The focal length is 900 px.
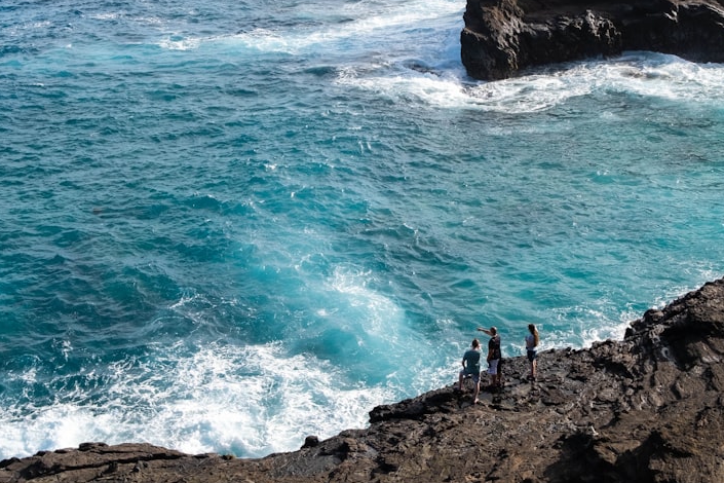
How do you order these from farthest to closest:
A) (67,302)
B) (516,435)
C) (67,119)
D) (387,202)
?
(67,119)
(387,202)
(67,302)
(516,435)

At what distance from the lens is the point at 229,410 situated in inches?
908

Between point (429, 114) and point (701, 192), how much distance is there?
41.3 ft

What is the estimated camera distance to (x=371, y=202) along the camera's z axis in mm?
32809

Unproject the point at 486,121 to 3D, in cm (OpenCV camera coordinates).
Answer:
(535, -515, 3887)

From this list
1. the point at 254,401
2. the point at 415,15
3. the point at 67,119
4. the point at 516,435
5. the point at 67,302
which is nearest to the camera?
the point at 516,435

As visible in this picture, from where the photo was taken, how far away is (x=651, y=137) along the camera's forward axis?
36383 millimetres

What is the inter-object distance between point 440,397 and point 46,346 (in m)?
12.0

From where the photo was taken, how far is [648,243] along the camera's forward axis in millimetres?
29329

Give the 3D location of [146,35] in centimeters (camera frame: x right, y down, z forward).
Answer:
(-1254, -1198, 5244)

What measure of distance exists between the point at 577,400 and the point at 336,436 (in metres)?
5.29

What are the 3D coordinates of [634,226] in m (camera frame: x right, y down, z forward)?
(9.12, -0.50, 30.28)

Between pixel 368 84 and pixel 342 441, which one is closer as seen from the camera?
pixel 342 441

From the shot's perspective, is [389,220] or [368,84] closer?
[389,220]

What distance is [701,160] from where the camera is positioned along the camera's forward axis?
3433cm

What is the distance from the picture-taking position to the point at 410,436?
61.9ft

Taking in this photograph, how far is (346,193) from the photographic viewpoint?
110ft

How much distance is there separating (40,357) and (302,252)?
886 centimetres

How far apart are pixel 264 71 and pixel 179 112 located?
676 centimetres

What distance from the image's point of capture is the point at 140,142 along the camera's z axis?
38.4 metres

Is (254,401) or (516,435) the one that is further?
(254,401)

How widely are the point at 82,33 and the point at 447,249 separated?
32146 mm

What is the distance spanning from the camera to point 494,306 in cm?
2676
